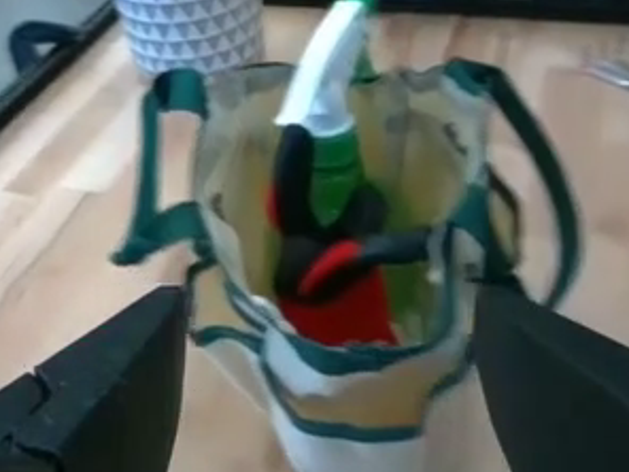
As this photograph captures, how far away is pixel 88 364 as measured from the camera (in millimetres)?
76

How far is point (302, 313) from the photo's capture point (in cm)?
28.1

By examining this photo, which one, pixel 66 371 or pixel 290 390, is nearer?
pixel 66 371

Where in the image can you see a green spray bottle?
[324,126]

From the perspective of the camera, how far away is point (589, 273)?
43.2cm

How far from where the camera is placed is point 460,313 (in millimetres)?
260

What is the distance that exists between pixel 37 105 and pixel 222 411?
389 mm

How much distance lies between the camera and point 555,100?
1.852 feet

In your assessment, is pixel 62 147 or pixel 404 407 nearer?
pixel 404 407

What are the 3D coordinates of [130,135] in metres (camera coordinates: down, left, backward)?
(-0.087, 0.158, -0.578)

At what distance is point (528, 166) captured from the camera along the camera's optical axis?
0.508 meters

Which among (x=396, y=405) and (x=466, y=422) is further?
(x=466, y=422)

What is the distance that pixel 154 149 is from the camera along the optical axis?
0.349 meters

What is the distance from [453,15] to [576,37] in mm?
118

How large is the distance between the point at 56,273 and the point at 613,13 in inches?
21.12

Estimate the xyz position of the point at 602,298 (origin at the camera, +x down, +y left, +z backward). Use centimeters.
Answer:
(3.6, -16.9, -41.8)

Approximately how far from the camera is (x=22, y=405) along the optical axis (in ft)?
0.218

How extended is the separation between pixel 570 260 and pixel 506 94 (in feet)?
0.281
